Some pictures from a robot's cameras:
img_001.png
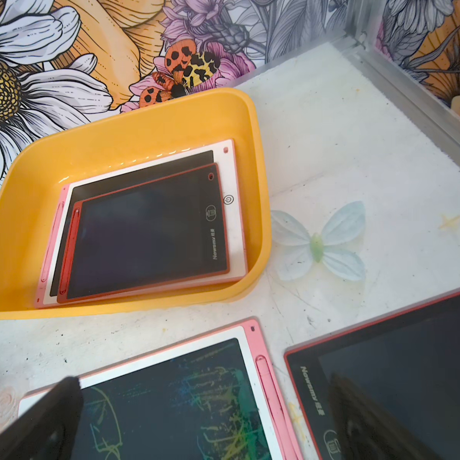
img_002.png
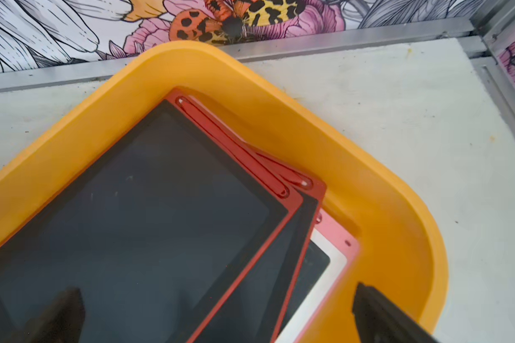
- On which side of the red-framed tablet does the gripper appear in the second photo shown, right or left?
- Right
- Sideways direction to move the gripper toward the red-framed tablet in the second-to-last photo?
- Left
